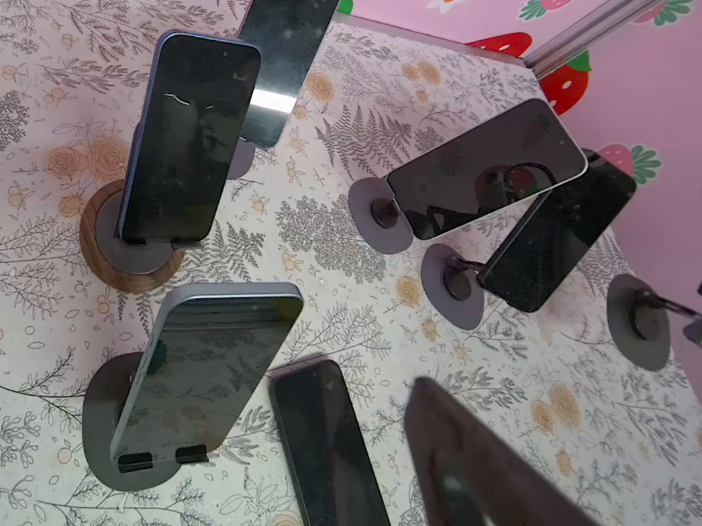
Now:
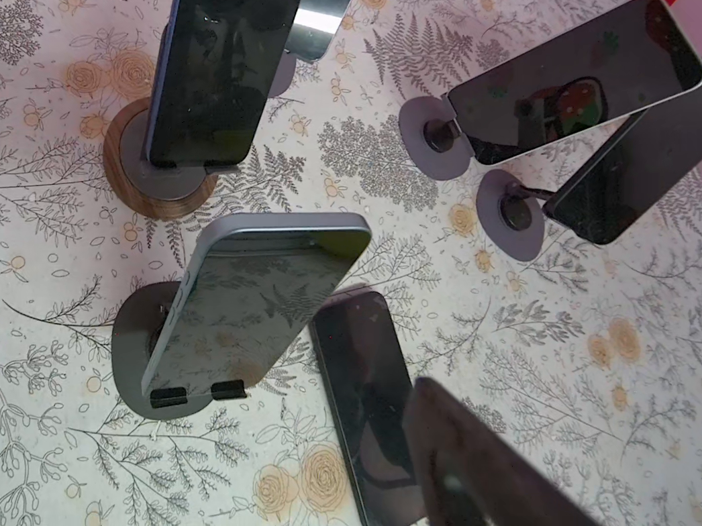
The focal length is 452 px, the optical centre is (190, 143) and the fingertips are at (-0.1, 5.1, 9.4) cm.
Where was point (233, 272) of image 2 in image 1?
[202, 346]
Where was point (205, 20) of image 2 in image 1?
[170, 119]
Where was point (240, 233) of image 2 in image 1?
[193, 300]
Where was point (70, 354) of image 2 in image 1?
[42, 425]
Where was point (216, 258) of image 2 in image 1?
[185, 331]
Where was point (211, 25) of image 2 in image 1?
[175, 122]
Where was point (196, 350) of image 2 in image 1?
[164, 422]
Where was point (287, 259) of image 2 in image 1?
[254, 332]
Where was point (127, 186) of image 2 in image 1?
[101, 262]
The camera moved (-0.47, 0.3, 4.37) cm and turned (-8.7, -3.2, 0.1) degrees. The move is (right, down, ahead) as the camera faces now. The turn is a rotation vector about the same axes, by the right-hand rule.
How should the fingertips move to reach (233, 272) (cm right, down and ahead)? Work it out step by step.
In image 1: (202, 346)
Lens distortion: small
Without the rotation = (202, 346) rotated by (8.7, 3.2, -0.1) degrees = (226, 269)
Disparity in x = 226 − 233 = -7 px, too small to triangulate
Estimated depth ≈ 17.5 cm
Right of the camera ≈ 1.7 cm
Down from the camera ≈ 4.7 cm
Offset = (right, down, depth) − fingertips = (1.7, 4.7, 17.5) − (-0.1, 5.1, 9.4) = (1.8, -0.4, 8.1) cm
Would the fingertips close on that exact spot? no
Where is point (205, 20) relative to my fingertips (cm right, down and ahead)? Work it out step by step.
In image 1: (170, 119)
Lens distortion: small, but non-square pixels can throw off triangulation
Estimated depth ≈ 23.7 cm
Right of the camera ≈ 0.8 cm
Down from the camera ≈ -6.1 cm
Offset = (right, down, depth) − fingertips = (0.8, -6.1, 23.7) − (-0.1, 5.1, 9.4) = (0.9, -11.2, 14.3) cm
Would the fingertips close on that exact spot? no
